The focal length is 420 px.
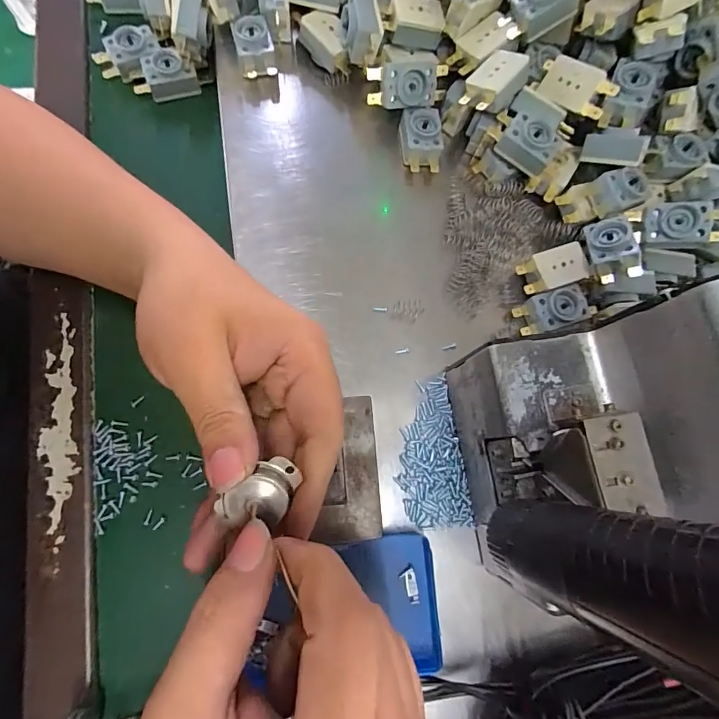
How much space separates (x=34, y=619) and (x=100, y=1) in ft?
1.485

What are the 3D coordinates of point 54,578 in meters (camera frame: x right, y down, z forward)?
(-0.182, 0.131, 0.248)

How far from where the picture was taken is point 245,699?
12.8 centimetres

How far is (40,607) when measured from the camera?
24.4 centimetres

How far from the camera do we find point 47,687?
0.232 m

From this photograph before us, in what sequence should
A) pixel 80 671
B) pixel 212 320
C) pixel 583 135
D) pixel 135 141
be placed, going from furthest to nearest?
pixel 135 141 > pixel 583 135 > pixel 80 671 > pixel 212 320

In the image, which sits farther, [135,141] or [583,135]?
[135,141]

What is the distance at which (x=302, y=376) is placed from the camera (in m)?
0.164

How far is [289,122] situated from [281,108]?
0.046 feet

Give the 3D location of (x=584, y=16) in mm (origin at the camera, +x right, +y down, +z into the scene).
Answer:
(155, -237, 288)

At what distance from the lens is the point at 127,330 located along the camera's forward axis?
1.106ft

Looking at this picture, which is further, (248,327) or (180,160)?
(180,160)

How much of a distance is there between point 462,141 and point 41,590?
0.417 meters

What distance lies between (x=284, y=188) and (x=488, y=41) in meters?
0.177

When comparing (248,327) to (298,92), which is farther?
(298,92)

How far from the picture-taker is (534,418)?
7.71 inches

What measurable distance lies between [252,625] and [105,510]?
0.182 meters

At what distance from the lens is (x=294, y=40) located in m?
0.329

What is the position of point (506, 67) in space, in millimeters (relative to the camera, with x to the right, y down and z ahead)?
(100, -198, 283)

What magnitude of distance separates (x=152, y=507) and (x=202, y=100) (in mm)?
310

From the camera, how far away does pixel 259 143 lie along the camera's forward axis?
1.000 feet

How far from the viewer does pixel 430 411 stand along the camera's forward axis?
0.270 m

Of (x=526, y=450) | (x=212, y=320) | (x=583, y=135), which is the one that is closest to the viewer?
(x=212, y=320)
